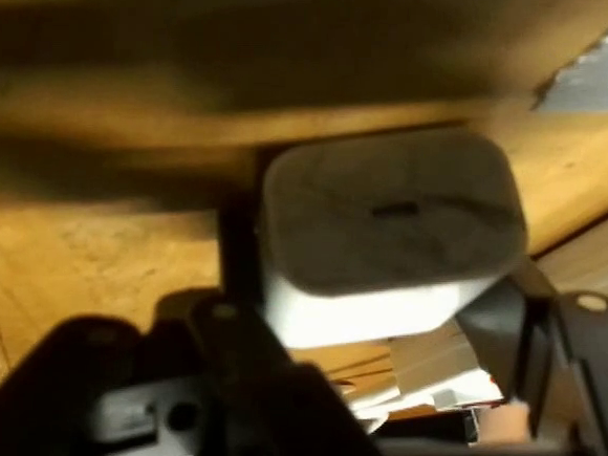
Tell me how far into the scene the spot at pixel x=28, y=39 sits, measured from the camera.
Answer:
It's about 88 millimeters away.
Quick one: depth of the spot at pixel x=391, y=261?
Answer:
Roughly 132 millimeters from the viewpoint.
camera to the spot at pixel x=501, y=200 distance pls
Answer:
135 millimeters, roughly.
What's the distance to the spot at pixel x=556, y=24 from the camera position?
Answer:
Depth: 110 millimeters.
Distance of the spot at pixel x=373, y=355 from the lens?
Answer:
It's about 343 millimeters away.
